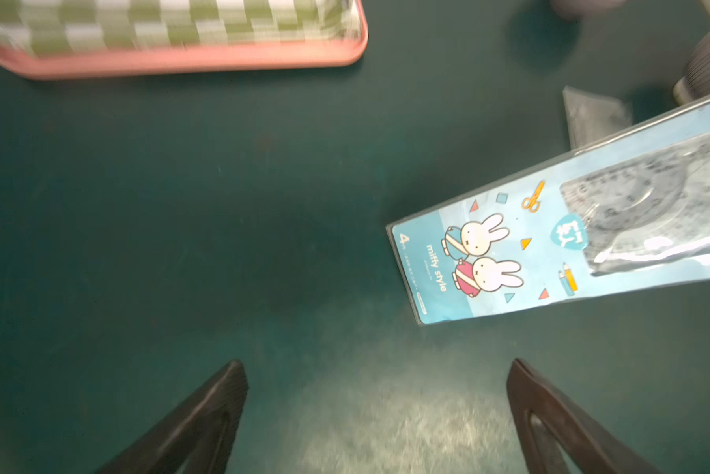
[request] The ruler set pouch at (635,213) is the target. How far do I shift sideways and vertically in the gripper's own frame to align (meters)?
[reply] 0.137 meters to the right; 0.032 meters up
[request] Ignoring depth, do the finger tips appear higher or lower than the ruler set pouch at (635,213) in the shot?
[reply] Lower
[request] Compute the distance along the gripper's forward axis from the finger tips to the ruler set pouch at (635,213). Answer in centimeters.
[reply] Around 6.5 centimeters
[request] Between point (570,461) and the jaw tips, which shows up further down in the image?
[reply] Point (570,461)
